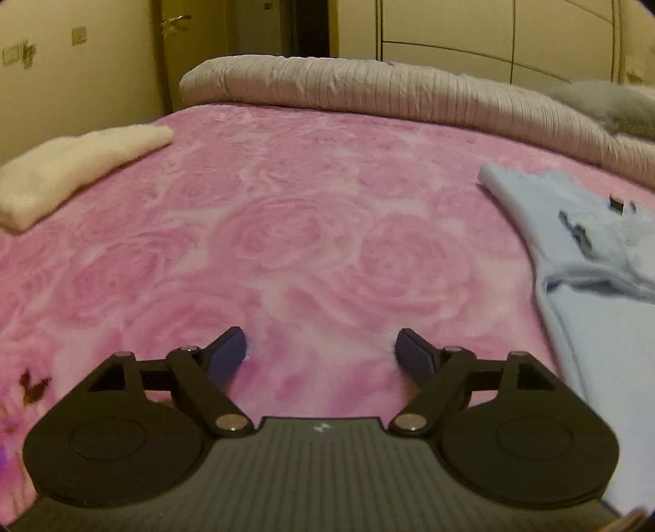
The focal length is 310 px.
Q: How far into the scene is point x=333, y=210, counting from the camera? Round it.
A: It's about 26 centimeters away.
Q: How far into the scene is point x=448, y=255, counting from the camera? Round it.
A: It's about 21 centimeters away.
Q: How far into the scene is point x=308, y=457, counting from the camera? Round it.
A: It's about 5 centimeters away.
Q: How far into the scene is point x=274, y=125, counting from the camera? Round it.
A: It's about 54 centimeters away.
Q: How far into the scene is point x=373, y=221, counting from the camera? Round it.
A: It's about 25 centimeters away.
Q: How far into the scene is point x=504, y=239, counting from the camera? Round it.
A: It's about 22 centimeters away.
